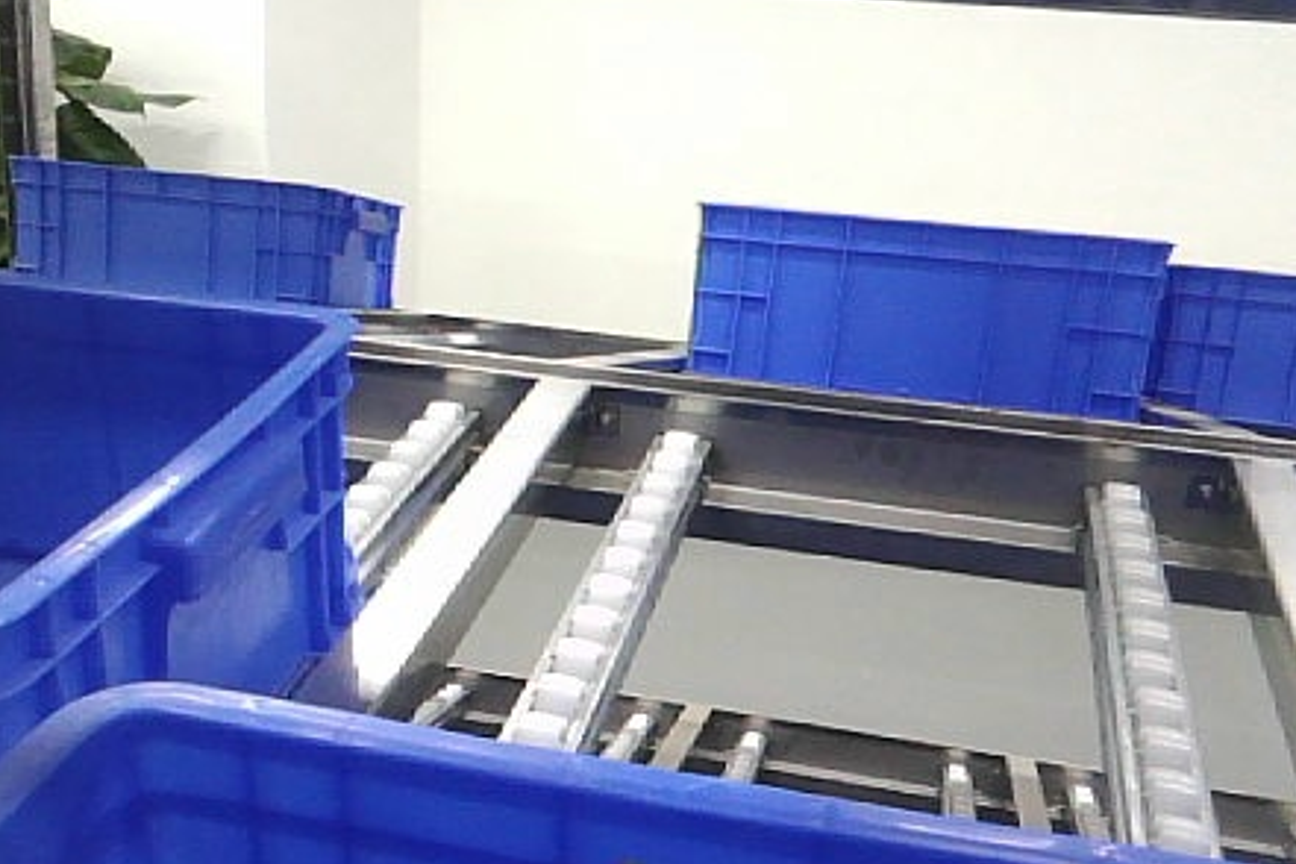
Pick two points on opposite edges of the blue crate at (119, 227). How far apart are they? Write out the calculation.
Physical size: about 48.6 cm
Edges: (16, 219), (394, 253)
Size in pixels = sqrt((394 - 16)^2 + (253 - 219)^2) = 380 px
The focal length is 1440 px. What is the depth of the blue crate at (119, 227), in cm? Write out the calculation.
Depth = focal length * physical size / size in pixels = 1440 * 48.6 / 380 = 184.2 cm
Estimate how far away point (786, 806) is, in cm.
38.2
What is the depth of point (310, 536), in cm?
69.6
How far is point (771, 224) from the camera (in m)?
1.402
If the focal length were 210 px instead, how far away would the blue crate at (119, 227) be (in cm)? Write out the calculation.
Depth = focal length * physical size / size in pixels = 210 * 48.6 / 380 = 26.9 cm
